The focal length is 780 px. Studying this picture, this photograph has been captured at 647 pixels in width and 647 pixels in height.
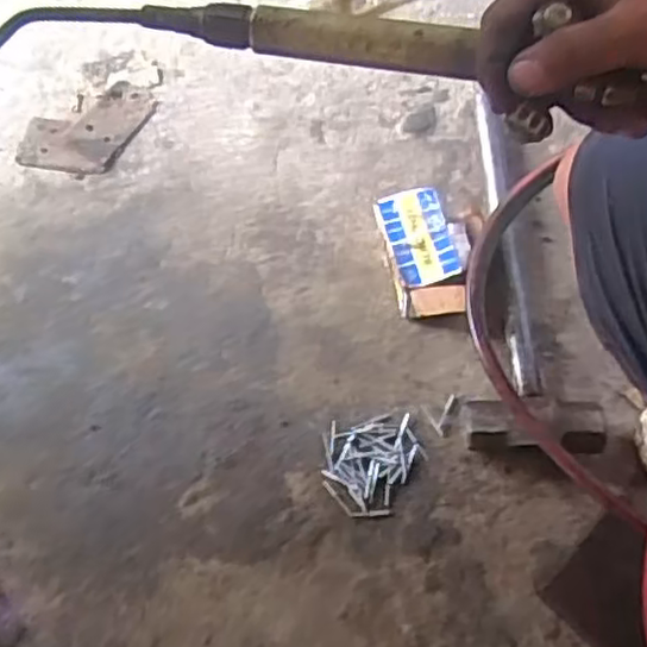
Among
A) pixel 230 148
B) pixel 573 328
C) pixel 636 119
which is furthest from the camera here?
pixel 230 148

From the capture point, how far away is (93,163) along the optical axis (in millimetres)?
1034

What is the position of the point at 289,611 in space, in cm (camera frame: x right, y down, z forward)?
(-3.5, 29.7, 85.4)

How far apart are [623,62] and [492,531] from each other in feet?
1.99

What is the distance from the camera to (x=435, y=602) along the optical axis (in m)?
0.84

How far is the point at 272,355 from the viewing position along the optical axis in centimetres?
93.9

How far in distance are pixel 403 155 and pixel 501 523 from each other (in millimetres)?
470

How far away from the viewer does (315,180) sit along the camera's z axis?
101.6 cm

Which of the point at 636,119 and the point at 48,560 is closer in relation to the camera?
the point at 636,119

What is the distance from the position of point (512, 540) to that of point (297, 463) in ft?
0.79

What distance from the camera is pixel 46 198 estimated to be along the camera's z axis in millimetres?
1024

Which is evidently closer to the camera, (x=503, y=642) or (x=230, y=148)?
(x=503, y=642)

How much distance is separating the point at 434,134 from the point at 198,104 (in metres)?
0.33

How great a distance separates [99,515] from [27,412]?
0.16m

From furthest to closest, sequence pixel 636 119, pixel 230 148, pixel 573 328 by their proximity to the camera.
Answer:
pixel 230 148
pixel 573 328
pixel 636 119

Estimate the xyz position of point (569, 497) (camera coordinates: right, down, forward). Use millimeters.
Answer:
(264, 184, 867)

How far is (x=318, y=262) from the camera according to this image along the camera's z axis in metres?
0.98

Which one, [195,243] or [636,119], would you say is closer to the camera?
[636,119]

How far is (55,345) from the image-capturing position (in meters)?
0.96

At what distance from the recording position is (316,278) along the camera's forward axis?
0.97 meters

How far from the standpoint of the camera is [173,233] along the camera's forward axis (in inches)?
39.31

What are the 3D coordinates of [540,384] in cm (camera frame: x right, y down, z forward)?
(23.7, 6.4, 86.7)

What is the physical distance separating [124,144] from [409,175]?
1.269 ft
